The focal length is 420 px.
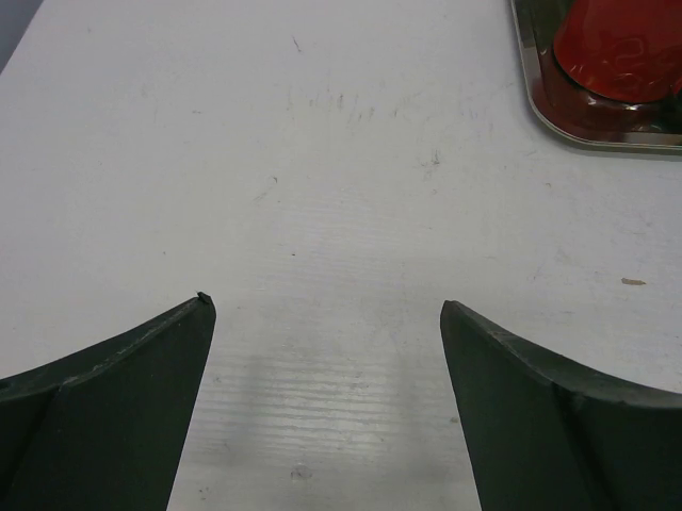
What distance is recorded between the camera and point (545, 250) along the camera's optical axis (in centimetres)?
22.6

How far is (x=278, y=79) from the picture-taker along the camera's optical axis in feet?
0.912

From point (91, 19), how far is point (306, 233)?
24.0 cm

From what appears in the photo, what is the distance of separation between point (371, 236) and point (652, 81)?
0.662ft

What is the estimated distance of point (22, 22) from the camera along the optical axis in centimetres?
29.8

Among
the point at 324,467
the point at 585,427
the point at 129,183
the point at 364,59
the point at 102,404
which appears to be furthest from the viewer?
the point at 364,59

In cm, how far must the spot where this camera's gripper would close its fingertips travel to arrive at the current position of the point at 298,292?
6.6

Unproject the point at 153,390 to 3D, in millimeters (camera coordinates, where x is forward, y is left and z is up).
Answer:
(104, 46, -32)

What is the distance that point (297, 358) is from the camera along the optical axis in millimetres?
199

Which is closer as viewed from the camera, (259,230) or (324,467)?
(324,467)

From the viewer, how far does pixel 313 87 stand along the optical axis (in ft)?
0.903

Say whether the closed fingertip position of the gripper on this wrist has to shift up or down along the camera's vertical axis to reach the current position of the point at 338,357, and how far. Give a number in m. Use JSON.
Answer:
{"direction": "down", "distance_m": 0.029}

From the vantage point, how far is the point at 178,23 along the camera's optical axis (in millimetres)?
301

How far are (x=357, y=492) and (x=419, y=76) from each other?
0.824 ft

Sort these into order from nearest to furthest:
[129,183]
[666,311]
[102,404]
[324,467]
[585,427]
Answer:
1. [585,427]
2. [102,404]
3. [324,467]
4. [666,311]
5. [129,183]

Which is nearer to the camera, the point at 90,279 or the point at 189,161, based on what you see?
the point at 90,279

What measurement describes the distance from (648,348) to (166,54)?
0.339 meters

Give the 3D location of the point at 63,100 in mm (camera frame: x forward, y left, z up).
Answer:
(267, 178, 103)

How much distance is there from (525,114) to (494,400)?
0.752 feet

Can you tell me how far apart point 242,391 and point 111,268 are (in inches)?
3.79

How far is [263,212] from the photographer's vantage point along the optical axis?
0.233 metres

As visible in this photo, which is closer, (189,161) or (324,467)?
(324,467)

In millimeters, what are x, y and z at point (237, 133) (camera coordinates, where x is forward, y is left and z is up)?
(257, 63, 78)

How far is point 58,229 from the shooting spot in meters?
0.227

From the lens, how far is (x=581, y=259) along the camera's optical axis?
224 millimetres

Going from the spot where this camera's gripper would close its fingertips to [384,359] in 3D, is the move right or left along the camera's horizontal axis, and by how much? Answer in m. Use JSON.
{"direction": "right", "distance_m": 0.027}

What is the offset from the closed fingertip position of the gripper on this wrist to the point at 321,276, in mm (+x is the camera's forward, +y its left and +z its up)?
(68, 4, 9)
